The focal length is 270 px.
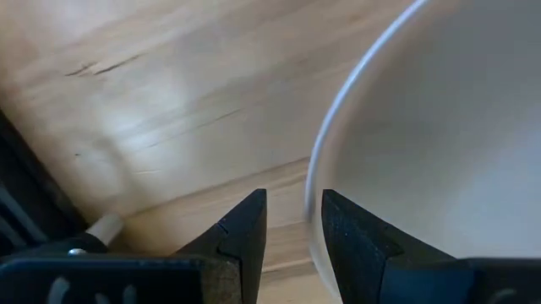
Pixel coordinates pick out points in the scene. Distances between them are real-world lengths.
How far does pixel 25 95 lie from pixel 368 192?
157 millimetres

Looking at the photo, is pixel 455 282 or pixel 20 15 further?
pixel 20 15

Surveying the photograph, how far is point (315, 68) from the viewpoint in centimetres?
10.4

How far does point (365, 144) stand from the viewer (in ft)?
0.37

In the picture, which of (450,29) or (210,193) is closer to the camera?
(450,29)

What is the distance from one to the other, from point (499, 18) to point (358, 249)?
3.63 inches

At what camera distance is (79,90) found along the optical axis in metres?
0.12

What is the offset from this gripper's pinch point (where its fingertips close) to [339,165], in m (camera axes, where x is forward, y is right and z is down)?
(0.010, 0.019, -0.014)

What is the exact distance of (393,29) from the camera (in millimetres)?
96

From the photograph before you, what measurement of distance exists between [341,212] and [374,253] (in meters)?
0.02

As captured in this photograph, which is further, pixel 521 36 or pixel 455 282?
pixel 521 36

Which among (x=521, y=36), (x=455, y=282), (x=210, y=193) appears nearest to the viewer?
(x=455, y=282)

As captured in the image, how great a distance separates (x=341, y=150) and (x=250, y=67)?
5.0 cm

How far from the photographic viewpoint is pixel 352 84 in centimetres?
10.5

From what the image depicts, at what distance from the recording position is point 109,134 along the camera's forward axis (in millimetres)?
123

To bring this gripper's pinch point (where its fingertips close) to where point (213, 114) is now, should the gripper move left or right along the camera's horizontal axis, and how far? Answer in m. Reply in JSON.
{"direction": "left", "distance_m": 0.035}

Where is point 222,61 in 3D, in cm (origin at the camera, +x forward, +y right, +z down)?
(10.6, -1.9, -3.6)

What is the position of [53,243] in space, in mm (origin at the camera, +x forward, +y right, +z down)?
(127, -102, 42)

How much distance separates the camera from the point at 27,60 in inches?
4.40

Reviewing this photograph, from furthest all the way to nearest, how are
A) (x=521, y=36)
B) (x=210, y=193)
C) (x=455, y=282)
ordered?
1. (x=210, y=193)
2. (x=521, y=36)
3. (x=455, y=282)

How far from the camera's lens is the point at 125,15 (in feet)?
0.33

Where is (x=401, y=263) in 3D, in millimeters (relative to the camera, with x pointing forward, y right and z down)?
(55, 26, 22)

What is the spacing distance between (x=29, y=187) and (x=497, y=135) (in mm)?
209

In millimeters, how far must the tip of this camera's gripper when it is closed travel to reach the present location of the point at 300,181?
17

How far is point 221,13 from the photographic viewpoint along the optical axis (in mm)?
99

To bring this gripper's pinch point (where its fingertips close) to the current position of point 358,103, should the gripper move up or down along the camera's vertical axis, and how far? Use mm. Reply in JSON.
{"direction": "up", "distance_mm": 39}

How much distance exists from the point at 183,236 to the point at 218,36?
0.10m
